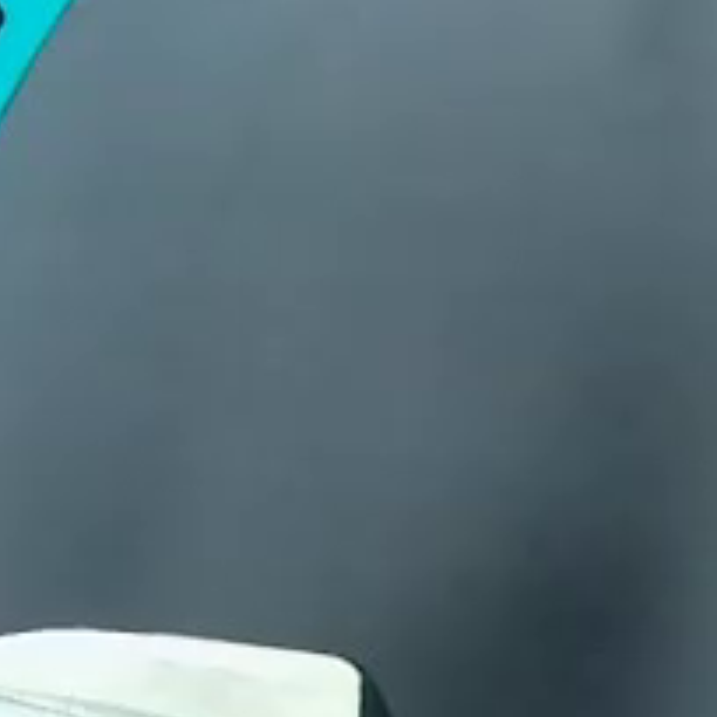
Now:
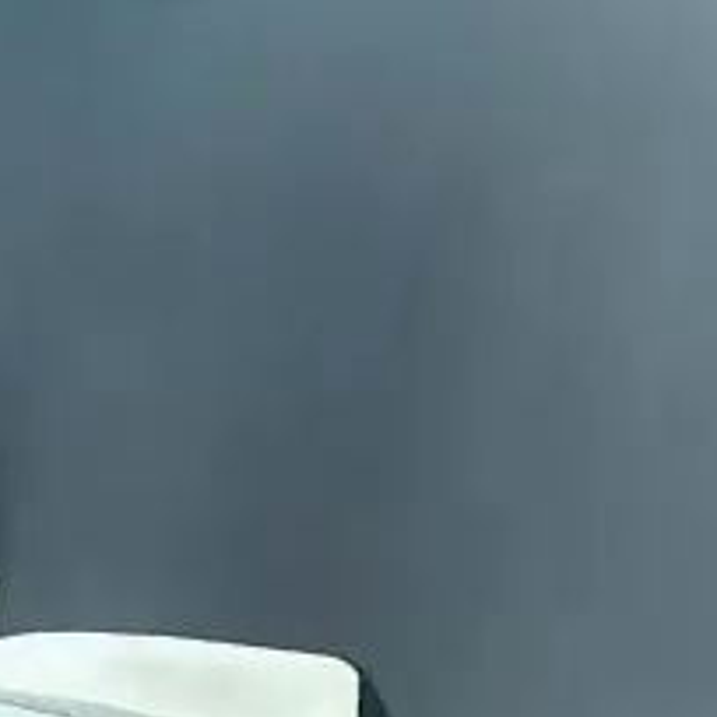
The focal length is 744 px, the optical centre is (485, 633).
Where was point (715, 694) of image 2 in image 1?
out of view
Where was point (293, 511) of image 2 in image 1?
out of view
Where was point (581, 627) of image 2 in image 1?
out of view
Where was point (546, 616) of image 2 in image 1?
out of view
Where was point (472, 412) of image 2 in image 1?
out of view
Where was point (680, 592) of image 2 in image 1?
out of view
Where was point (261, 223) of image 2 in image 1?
out of view
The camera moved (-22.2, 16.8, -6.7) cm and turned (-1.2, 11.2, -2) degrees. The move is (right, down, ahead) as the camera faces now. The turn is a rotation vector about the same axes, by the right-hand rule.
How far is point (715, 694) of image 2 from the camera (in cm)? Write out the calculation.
Match in image 1: out of view, so can't triangulate
Depth by eye: about 42.6 cm
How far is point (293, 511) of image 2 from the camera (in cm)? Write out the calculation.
Match in image 1: out of view, so can't triangulate
Depth by eye: about 35.5 cm
